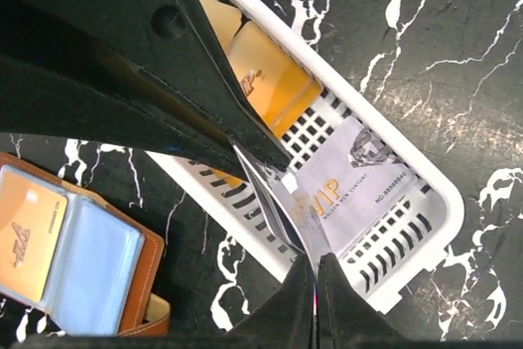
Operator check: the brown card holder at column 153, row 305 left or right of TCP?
left
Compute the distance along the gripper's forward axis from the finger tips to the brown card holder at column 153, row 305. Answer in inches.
2.2
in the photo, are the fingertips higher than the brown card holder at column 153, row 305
yes
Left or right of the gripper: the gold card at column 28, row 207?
left
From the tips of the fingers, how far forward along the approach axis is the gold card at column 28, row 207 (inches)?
4.7
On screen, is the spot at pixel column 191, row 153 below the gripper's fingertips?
no
